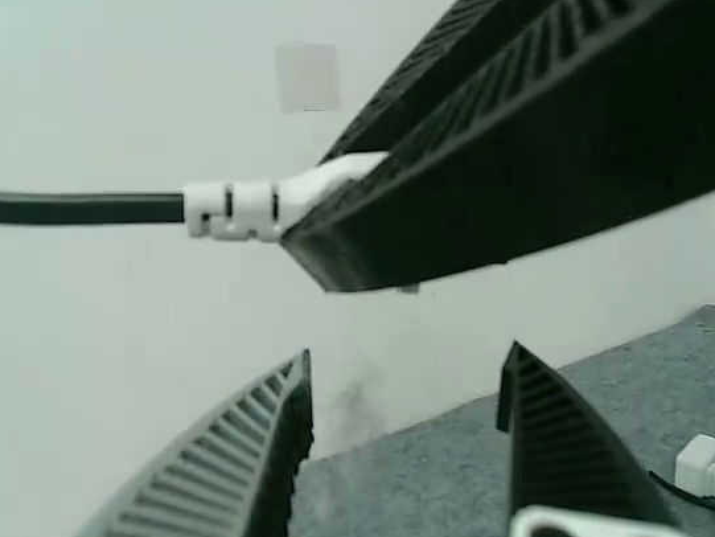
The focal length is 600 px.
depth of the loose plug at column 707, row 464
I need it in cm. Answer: 44 cm
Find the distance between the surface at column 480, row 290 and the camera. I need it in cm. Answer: 63 cm
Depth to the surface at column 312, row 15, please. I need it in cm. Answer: 53 cm
